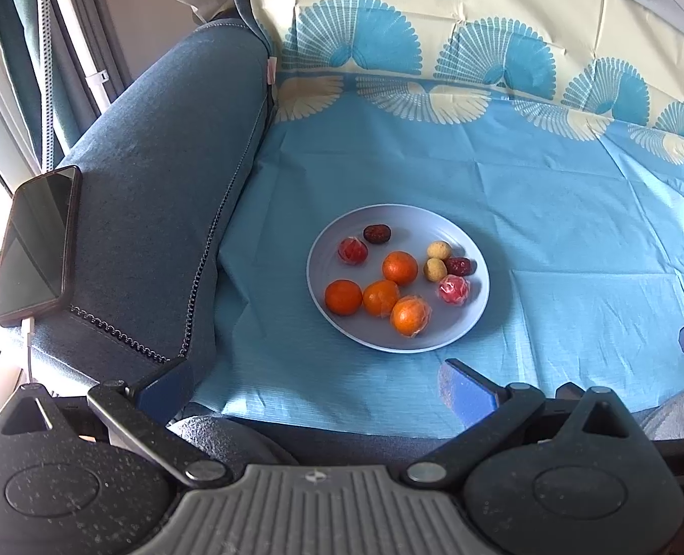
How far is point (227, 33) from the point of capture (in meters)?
0.541

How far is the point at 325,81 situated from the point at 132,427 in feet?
2.329

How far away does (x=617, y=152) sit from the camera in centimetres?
56.6

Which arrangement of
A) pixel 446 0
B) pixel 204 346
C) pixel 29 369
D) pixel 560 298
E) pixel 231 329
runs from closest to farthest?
1. pixel 29 369
2. pixel 204 346
3. pixel 231 329
4. pixel 560 298
5. pixel 446 0

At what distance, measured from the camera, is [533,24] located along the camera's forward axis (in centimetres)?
53.1

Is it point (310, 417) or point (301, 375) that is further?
point (301, 375)

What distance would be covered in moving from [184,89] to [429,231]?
356 mm

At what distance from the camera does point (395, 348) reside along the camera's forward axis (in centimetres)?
34.7

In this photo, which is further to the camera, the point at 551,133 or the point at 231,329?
the point at 551,133

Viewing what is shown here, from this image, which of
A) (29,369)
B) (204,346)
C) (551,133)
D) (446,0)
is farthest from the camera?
(551,133)

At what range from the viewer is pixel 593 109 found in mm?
630

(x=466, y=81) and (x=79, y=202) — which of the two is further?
(x=466, y=81)

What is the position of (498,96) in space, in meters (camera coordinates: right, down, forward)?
(0.315, -0.355, 0.637)

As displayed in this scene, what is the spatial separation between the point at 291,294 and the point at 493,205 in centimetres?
30.2

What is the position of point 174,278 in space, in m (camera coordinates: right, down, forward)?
(-0.151, 0.001, 0.316)

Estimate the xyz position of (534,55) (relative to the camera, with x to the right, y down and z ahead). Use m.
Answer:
(0.388, -0.433, 0.577)

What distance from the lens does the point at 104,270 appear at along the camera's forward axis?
248 mm

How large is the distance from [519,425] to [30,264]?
1.023ft

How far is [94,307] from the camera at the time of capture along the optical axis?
0.750ft

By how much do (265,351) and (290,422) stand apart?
0.245ft

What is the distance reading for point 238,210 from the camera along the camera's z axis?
47.4cm

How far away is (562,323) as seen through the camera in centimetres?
37.2

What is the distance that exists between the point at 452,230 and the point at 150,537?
0.428m
